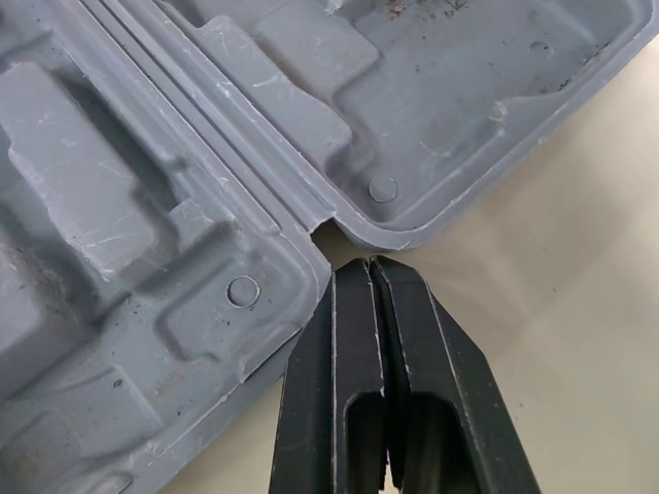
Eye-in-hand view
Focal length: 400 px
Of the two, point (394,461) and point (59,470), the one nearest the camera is point (394,461).
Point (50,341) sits 8.8 cm from the camera.
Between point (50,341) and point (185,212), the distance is 4.0 cm.
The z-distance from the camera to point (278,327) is 9.5 cm.
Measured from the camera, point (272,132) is 9.9 cm away.
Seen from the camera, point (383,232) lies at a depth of 9.3 cm.
